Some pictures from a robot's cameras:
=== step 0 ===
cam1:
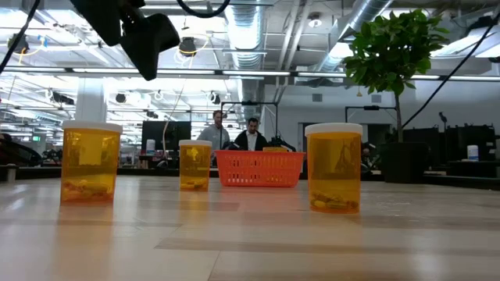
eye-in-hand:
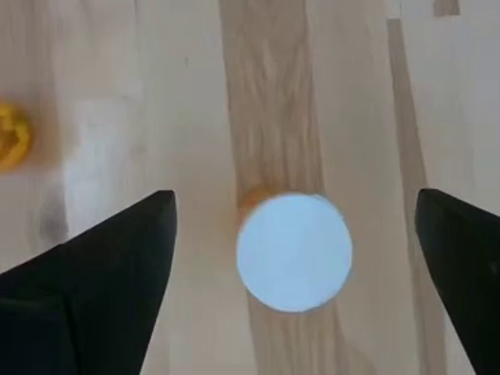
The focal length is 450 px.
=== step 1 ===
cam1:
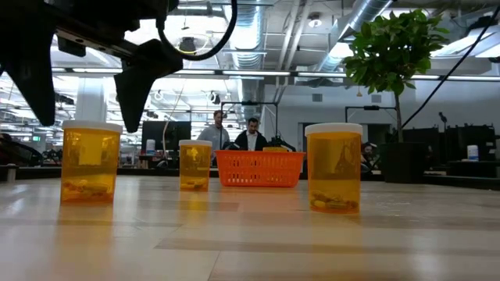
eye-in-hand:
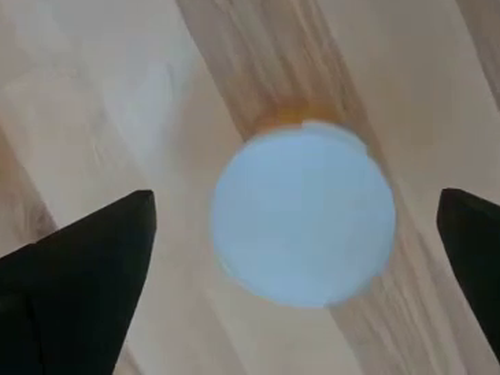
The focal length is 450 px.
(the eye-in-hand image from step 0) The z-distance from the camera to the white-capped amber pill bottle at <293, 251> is 7 inches.
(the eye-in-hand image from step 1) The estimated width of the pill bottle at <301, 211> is 2 inches.
